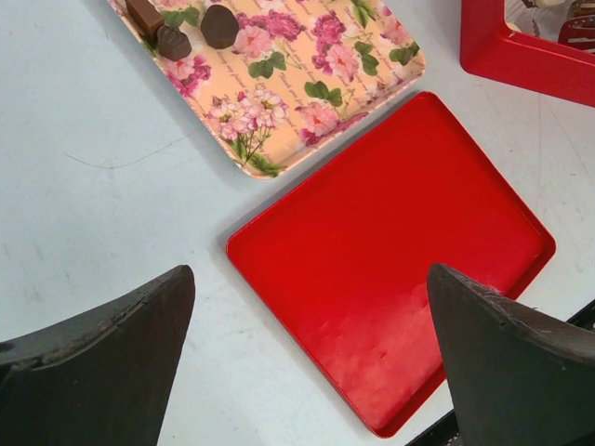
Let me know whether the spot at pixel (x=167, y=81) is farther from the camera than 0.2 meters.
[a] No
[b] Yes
[b] Yes
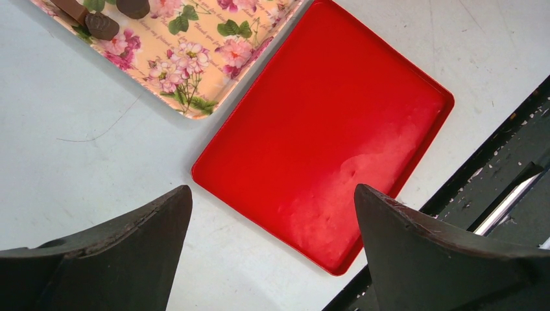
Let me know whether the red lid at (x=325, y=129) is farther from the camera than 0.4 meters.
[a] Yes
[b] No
[b] No
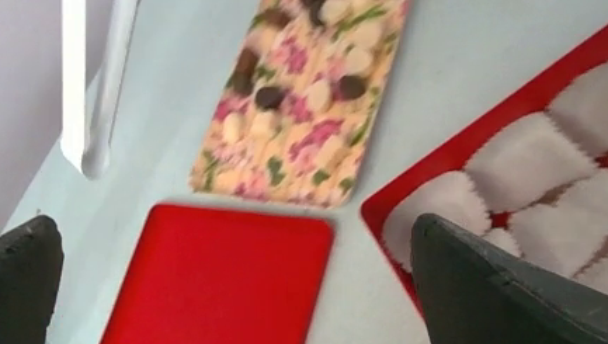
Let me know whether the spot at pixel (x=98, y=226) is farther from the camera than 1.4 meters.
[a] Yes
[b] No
[b] No
